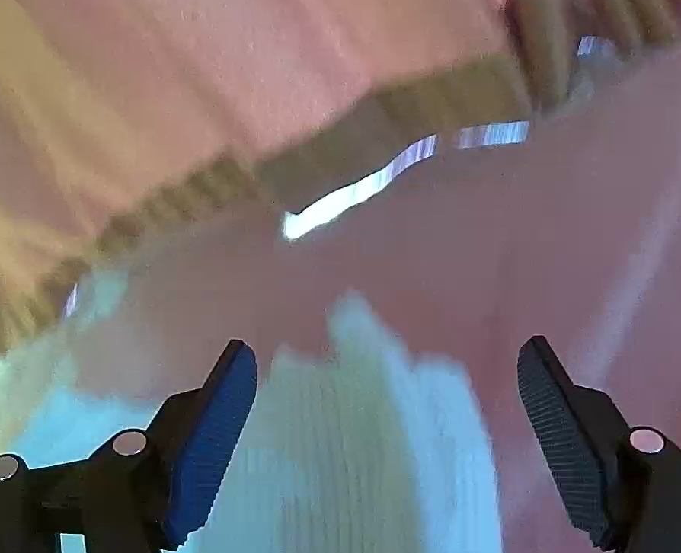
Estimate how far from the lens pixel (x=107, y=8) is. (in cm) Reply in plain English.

The camera is separated from pixel (x=107, y=8) by 36.2 cm.

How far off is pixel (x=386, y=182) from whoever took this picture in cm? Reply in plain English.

Pixel (x=386, y=182) sits 41.5 cm from the camera.

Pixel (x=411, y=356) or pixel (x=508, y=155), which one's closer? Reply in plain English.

Between pixel (x=411, y=356) and pixel (x=508, y=155), the nearer to the camera turns out to be pixel (x=411, y=356).

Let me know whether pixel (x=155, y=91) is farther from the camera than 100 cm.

no

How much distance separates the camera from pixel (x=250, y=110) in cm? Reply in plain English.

Pixel (x=250, y=110) has a depth from the camera of 38.1 cm.

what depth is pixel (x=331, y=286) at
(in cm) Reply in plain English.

The camera sees pixel (x=331, y=286) at a depth of 35.4 cm.

